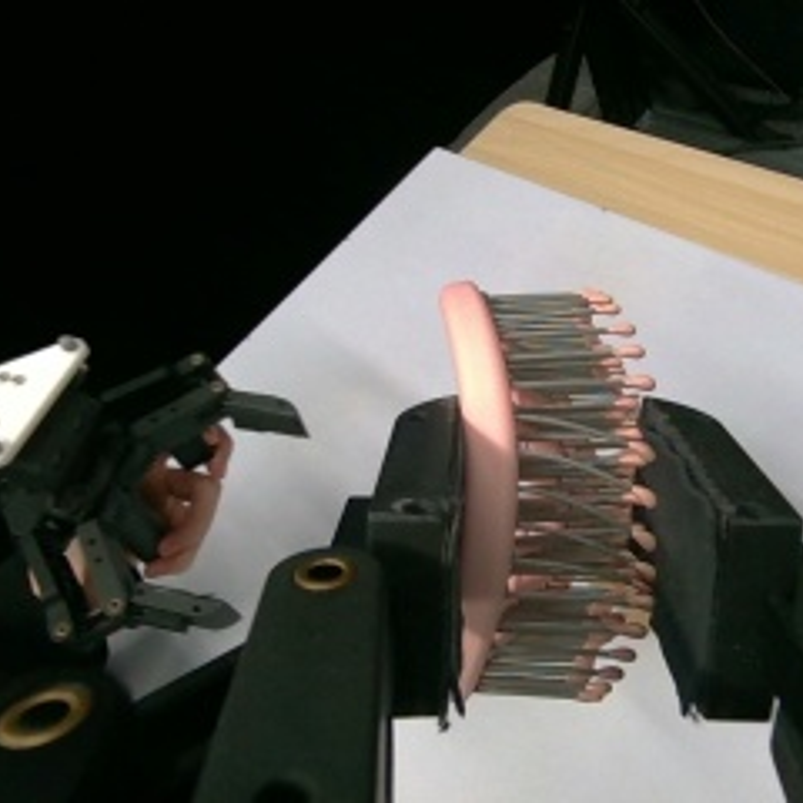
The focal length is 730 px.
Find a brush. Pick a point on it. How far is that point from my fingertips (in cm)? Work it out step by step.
Where the fingertips would meet: at (534, 443), depth ≈ 11.2 cm
Brush: at (553, 543), depth ≈ 10.0 cm
Forward = object depth - fingertip depth = 10.0 - 11.2 = -1.2 cm
Right of the fingertips ≈ 0.2 cm
Down from the fingertips ≈ 1.3 cm
Total distance = √(forward² + right² + down²) = √((-1.2)² + 0.2² + 1.3²) = 1.8 cm
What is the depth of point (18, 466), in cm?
29.4
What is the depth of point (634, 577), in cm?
10.0
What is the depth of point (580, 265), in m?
0.532
